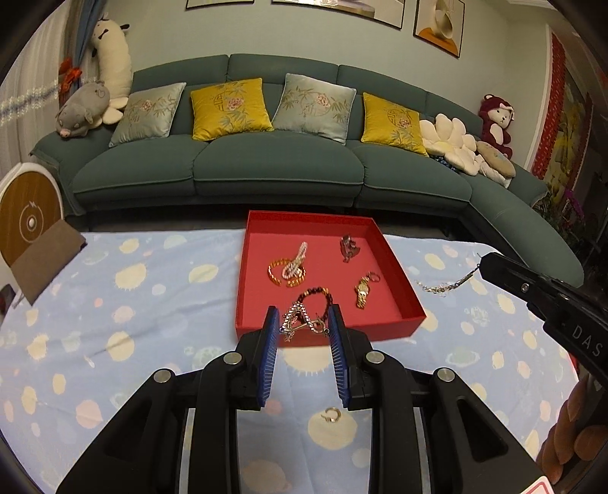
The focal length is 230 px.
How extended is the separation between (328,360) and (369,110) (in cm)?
139.8

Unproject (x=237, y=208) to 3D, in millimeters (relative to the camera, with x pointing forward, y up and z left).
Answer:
(1227, 254, 370)

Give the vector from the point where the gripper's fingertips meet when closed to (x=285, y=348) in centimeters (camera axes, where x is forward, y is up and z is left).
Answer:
(14.5, -8.0, 2.5)

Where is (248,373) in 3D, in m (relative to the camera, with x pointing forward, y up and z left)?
(0.075, -0.042, 0.020)

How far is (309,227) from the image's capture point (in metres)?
0.45

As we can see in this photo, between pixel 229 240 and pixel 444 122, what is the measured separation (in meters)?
1.66

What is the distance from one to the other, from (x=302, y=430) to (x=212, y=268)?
0.27m

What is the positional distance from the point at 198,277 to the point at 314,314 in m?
0.19

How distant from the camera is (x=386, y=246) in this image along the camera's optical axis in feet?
1.29

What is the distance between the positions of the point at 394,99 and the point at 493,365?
1633 millimetres

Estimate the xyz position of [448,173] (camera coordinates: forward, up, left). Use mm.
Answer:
(1050, 442, -776)

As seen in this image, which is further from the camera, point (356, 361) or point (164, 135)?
point (164, 135)

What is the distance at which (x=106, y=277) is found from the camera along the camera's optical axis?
0.30 m

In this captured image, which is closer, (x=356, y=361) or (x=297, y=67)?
(x=356, y=361)

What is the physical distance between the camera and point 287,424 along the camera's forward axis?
20.3 cm

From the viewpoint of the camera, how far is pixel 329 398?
0.23 metres

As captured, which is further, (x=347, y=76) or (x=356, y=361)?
(x=347, y=76)

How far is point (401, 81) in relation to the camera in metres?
1.26

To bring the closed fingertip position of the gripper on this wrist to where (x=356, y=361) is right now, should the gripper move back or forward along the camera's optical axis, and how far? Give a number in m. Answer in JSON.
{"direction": "back", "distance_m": 0.051}

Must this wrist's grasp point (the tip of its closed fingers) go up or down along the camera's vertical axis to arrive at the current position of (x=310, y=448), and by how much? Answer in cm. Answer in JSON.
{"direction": "down", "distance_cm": 16.5}

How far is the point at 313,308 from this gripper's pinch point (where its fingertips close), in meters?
0.20

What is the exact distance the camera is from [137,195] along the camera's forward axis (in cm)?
79.0

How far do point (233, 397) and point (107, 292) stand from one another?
0.37 metres

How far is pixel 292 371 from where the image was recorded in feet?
0.83

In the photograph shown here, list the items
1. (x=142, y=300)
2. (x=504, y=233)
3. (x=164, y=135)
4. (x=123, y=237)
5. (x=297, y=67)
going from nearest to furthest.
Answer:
(x=142, y=300), (x=123, y=237), (x=504, y=233), (x=164, y=135), (x=297, y=67)

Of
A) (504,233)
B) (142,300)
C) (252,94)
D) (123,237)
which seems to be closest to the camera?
(142,300)

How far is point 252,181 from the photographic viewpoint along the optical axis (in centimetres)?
85.7
